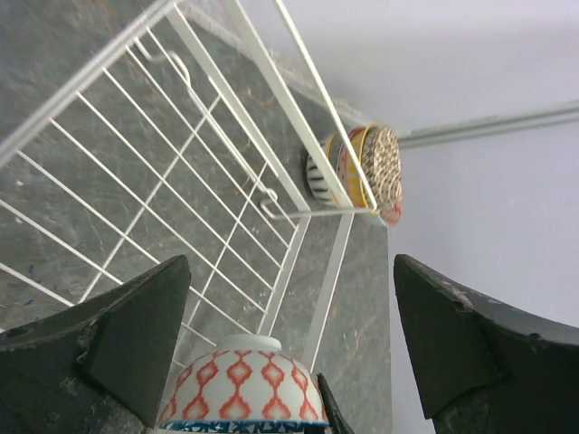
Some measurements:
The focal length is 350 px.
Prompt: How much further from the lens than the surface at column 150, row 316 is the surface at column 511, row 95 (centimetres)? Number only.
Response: 49.6

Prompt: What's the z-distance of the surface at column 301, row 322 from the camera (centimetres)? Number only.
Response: 49.3

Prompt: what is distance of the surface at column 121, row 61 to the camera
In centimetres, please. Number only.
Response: 29.1

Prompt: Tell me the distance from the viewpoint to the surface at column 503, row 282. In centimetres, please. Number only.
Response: 70.5

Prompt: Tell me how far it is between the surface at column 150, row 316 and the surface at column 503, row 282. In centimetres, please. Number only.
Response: 76.2

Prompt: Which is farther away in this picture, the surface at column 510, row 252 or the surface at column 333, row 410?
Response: surface at column 510, row 252

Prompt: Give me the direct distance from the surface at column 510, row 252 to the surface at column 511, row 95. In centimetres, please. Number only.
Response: 30.5

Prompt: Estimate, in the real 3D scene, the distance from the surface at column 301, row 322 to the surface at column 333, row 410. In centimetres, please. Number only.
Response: 26.5

